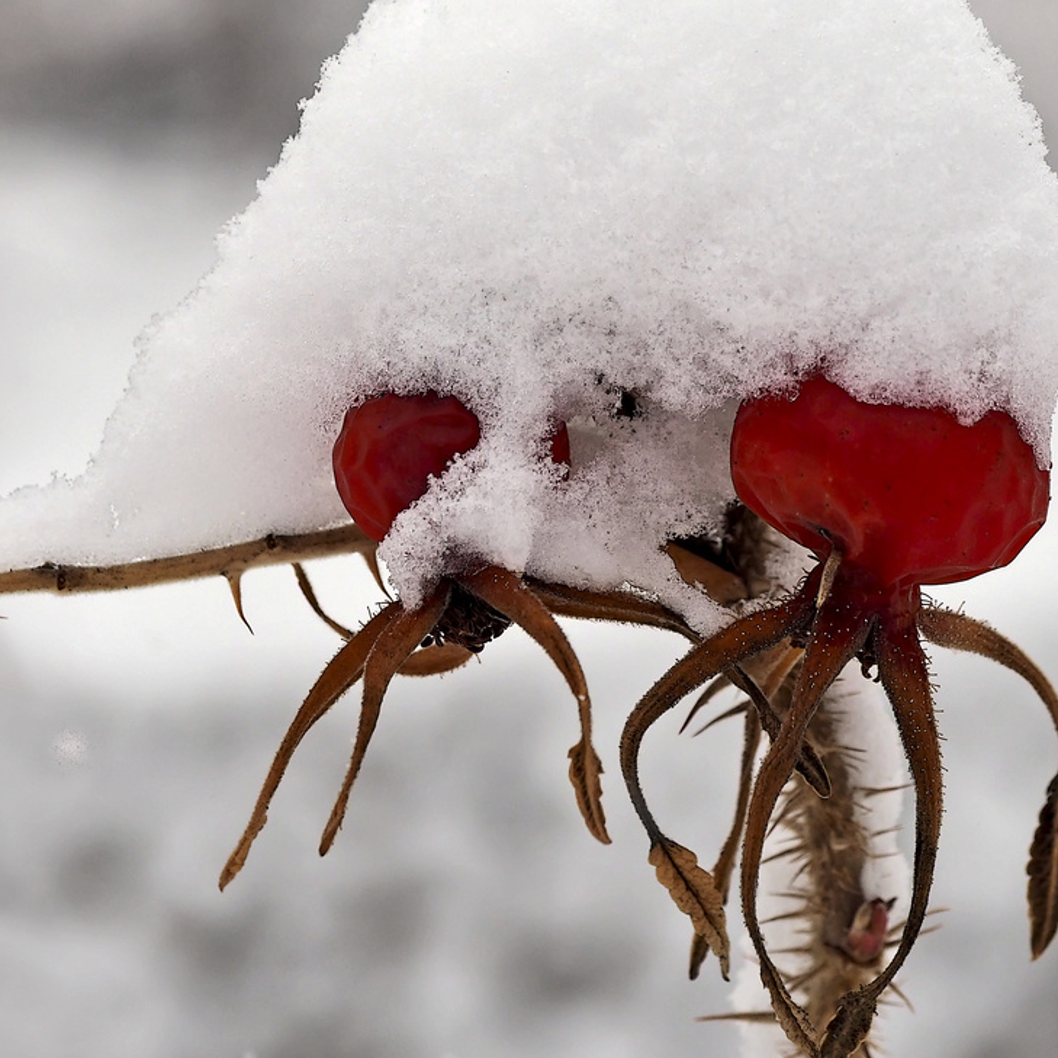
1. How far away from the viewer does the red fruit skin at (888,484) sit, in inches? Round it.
4 inches
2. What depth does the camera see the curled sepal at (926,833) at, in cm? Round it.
10 centimeters
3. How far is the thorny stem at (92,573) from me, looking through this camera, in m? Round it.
0.12 meters
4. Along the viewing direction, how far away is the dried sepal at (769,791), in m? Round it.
0.11 meters
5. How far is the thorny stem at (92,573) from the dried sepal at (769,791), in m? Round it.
0.05 meters
